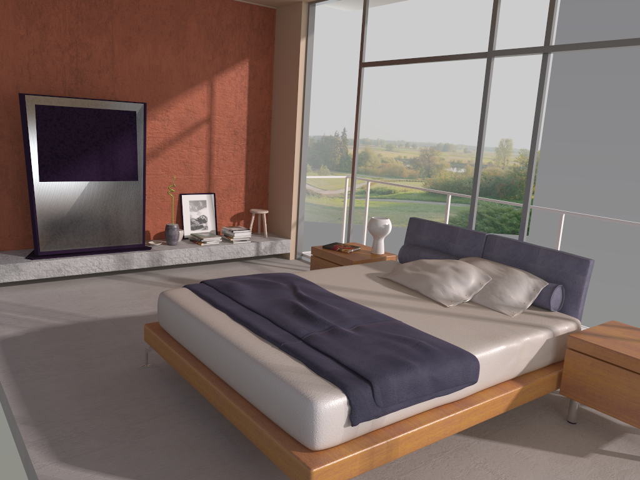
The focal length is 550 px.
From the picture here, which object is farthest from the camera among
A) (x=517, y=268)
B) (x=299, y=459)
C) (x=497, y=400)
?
(x=517, y=268)

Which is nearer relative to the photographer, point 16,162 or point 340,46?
point 16,162

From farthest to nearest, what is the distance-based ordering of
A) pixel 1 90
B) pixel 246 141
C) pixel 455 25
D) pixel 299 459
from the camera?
pixel 455 25, pixel 246 141, pixel 1 90, pixel 299 459

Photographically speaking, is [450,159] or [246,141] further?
[450,159]

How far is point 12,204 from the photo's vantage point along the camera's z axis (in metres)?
5.66

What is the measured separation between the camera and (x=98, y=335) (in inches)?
171

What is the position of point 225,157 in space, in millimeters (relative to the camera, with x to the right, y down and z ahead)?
(-1189, -1039, 7004)

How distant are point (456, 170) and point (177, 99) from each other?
18.7 meters

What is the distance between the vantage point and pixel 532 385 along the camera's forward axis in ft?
10.7

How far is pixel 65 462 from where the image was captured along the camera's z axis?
2.75 metres

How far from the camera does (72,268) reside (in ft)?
18.3

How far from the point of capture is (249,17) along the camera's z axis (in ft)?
22.4

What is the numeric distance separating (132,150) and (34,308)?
191 cm

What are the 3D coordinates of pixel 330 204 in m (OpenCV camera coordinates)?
(0.48, -1.56, 24.09)

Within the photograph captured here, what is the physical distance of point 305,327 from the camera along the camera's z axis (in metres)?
3.10

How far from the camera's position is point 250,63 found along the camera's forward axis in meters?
6.96

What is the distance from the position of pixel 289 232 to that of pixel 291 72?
199 cm

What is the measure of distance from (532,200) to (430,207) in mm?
4312

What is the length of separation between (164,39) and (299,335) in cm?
460

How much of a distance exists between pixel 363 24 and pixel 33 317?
4332 millimetres

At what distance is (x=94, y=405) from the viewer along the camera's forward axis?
331 centimetres

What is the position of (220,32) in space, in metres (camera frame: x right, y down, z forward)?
(-1.19, -2.49, 6.64)

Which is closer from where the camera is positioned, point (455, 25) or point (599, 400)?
point (599, 400)
